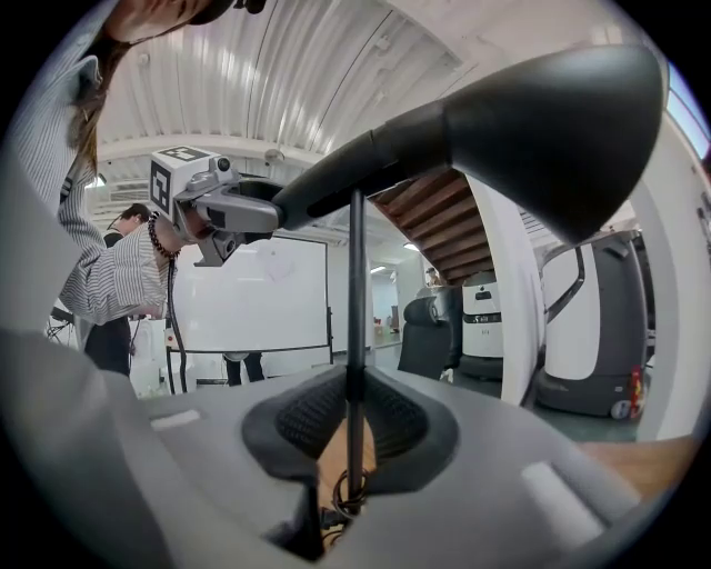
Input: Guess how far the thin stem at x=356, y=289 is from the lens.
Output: about 0.11 metres
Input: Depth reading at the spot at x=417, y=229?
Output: about 2.53 metres
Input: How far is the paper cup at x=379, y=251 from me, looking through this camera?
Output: This image doesn't seem to have a paper cup in it.
